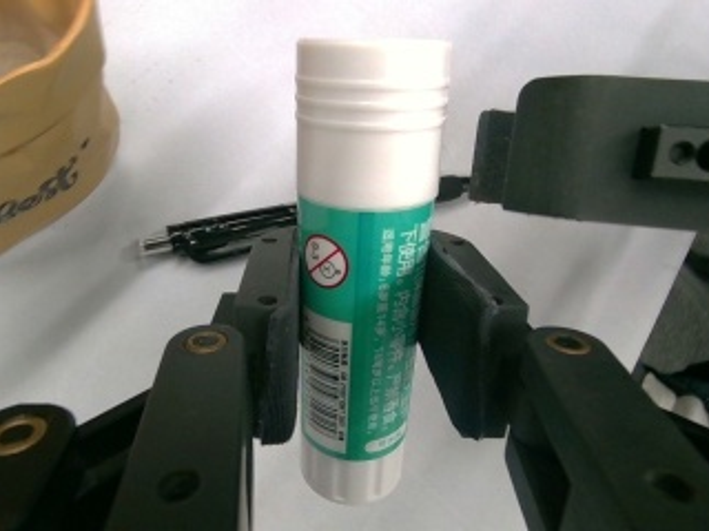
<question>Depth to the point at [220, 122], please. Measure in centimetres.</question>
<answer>18.8 centimetres</answer>
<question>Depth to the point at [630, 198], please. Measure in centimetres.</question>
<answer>8.4 centimetres</answer>
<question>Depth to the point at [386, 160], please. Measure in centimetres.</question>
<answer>7.8 centimetres</answer>
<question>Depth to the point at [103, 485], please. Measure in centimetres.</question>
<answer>5.9 centimetres</answer>
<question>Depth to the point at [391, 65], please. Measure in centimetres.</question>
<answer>7.0 centimetres</answer>
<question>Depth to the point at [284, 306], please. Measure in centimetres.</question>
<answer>7.7 centimetres</answer>
